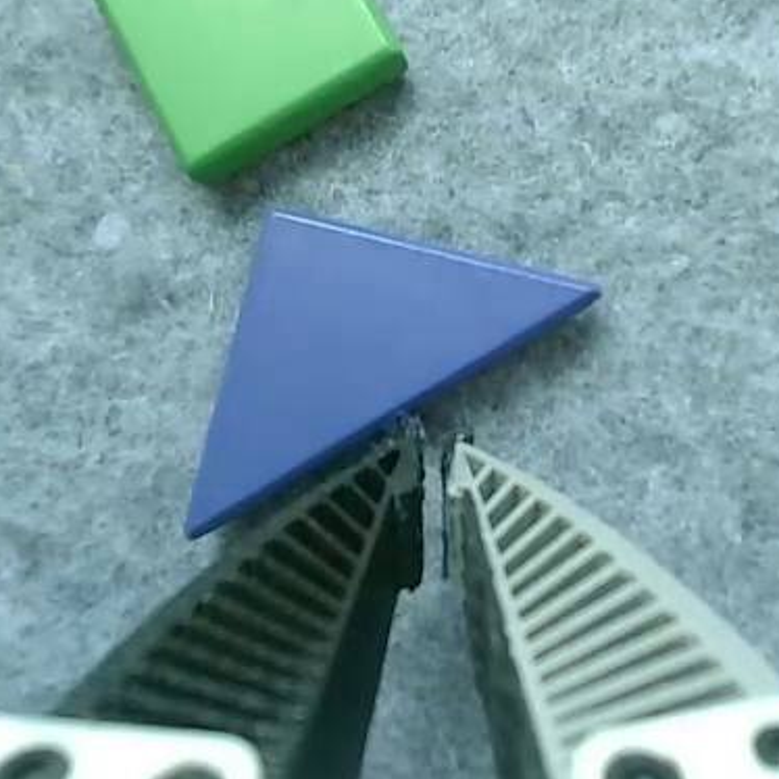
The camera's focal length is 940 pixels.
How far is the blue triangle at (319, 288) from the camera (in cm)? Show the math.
True size ≈ 3.3 cm
Opposite edges: (274, 213), (395, 415)
Size in pixels = √((395 − 274)² + (415 − 213)²) = 235 px
Distance from the camera = focal length × true size ÷ size in pixels = 940 × 3.3 ÷ 235 = 13.2 cm
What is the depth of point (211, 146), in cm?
13.3
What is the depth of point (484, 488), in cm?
11.3
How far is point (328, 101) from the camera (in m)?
0.134
